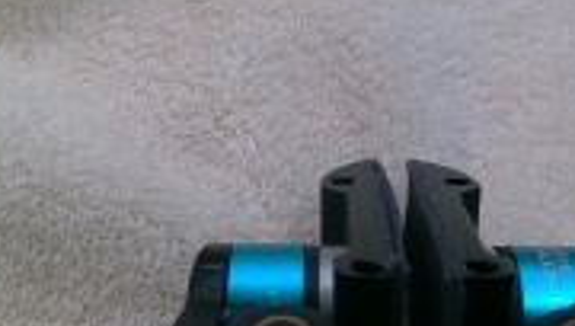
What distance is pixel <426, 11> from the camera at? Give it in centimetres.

approx. 16.5 cm

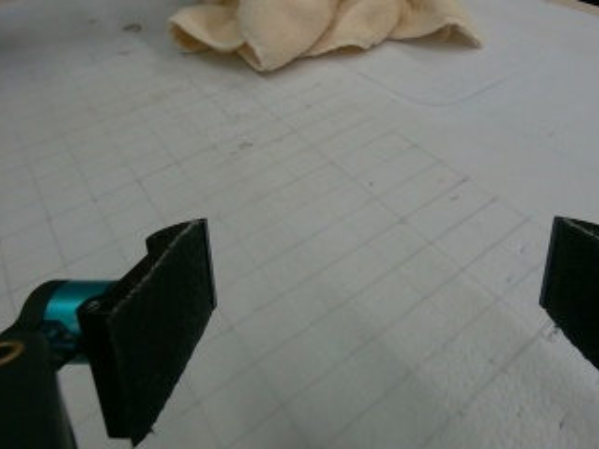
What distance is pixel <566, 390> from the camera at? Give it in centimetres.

approx. 13.4 cm

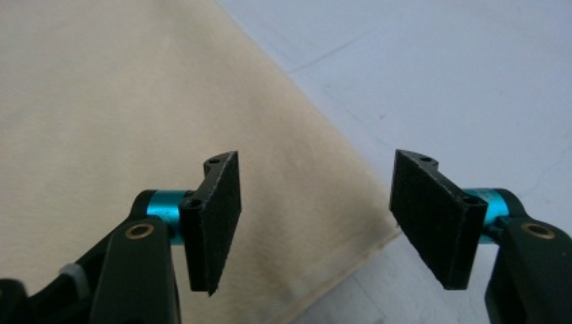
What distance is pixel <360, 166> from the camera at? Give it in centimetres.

approx. 13.3 cm

